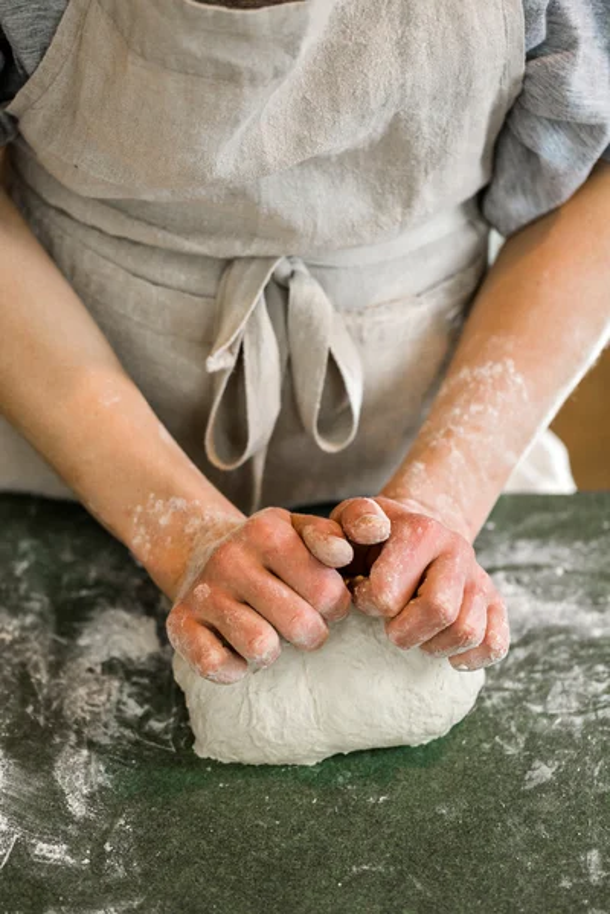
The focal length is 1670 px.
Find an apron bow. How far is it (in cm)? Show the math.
Pixel: (269, 360)
Opposite edges: (256, 509), (281, 259)
Span in the image = sqrt((281 - 256)^2 + (509 - 259)^2) = 251 px
Actual span ≈ 16.6 cm
Distance = focal length * actual span / span in the image = 1670 * 16.6 / 251 = 110.4 cm
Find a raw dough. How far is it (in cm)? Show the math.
Pixel: (330, 699)
Opposite edges: (192, 718), (482, 678)
Span in the image = sqrt((482 - 192)^2 + (718 - 678)^2) = 293 px
Actual span ≈ 17.4 cm
Distance = focal length * actual span / span in the image = 1670 * 17.4 / 293 = 99.2 cm
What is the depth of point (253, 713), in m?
0.988
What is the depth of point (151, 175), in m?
1.008
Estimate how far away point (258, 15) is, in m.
0.918
